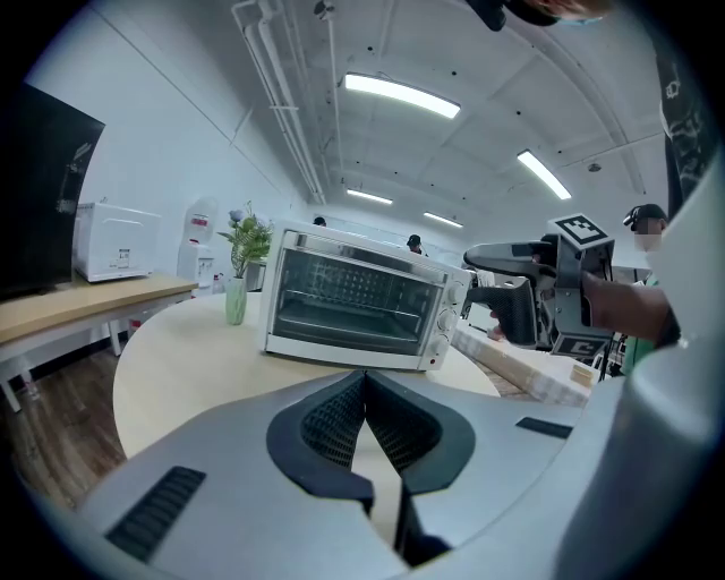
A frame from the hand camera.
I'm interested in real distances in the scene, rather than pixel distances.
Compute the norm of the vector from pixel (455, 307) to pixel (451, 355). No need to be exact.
approx 0.32 m
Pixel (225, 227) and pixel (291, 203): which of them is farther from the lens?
The more distant is pixel (291, 203).
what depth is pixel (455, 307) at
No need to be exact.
Roughly 0.37 m.
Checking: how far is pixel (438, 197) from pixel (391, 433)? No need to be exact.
It comes to 6.67 m.
